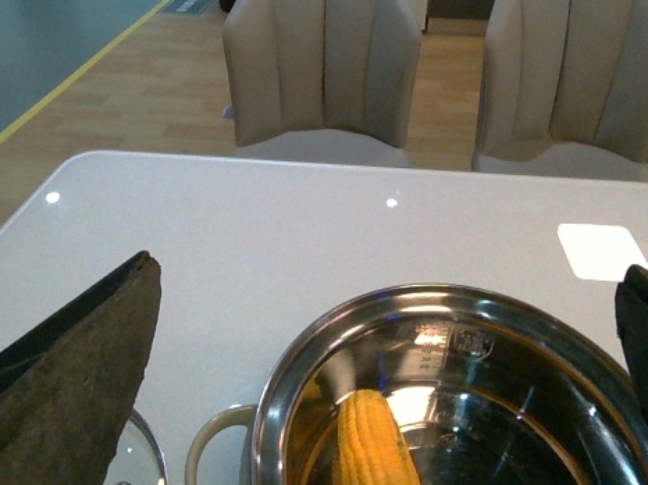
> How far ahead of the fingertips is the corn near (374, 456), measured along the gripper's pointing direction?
13 centimeters
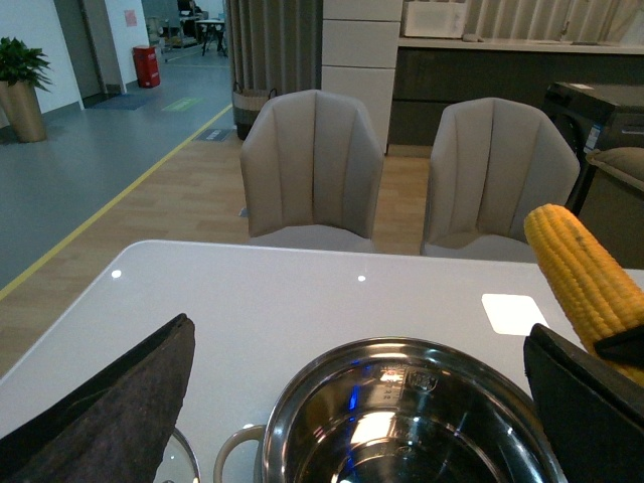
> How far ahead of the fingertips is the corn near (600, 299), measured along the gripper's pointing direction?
12 centimeters
